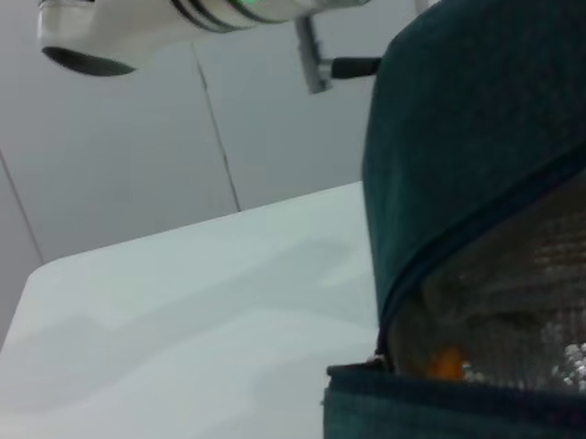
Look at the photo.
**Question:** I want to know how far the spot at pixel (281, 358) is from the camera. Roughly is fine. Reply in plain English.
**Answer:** Looks like 0.49 m.

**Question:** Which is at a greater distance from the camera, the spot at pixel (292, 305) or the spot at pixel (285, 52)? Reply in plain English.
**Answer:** My answer is the spot at pixel (285, 52).

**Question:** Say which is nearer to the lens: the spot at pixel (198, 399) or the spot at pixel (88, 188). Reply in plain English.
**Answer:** It's the spot at pixel (198, 399).

